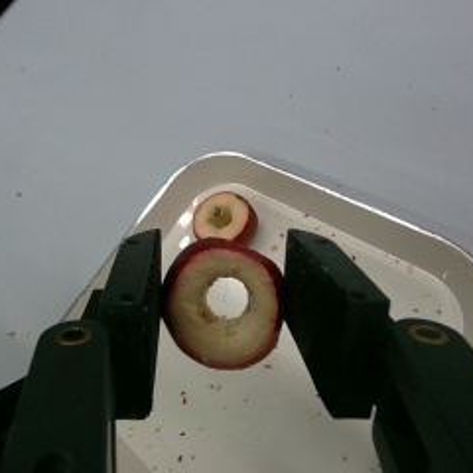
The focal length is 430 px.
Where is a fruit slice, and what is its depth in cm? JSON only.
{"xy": [225, 341], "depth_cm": 7.9}
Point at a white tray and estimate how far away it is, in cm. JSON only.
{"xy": [237, 420], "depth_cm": 17.0}
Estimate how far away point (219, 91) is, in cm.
25.8
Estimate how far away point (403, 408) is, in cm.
6.4
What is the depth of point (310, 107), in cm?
22.5
